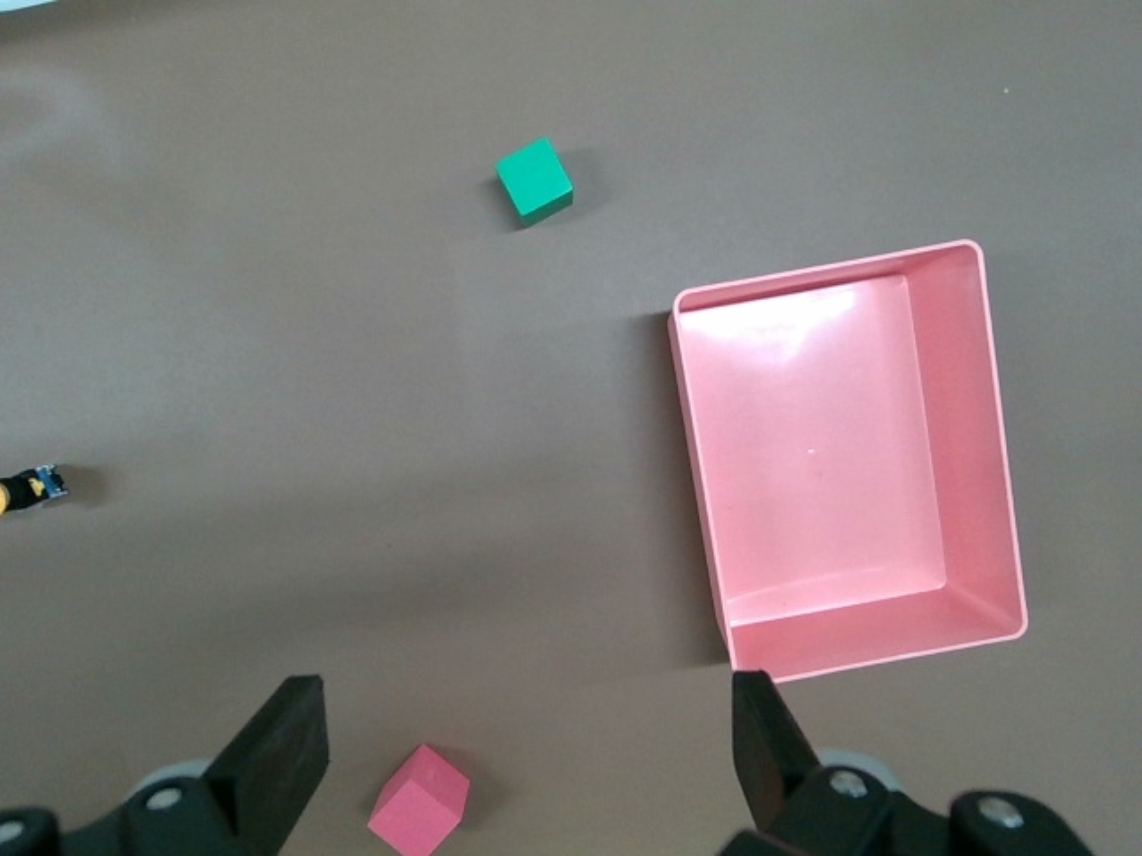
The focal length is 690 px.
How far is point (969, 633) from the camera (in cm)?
56.6
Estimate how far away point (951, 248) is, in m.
0.532
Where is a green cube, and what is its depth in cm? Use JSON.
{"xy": [532, 177], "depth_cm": 56.3}
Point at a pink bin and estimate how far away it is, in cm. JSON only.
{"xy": [839, 384], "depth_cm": 62.5}
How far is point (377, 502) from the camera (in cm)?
63.6
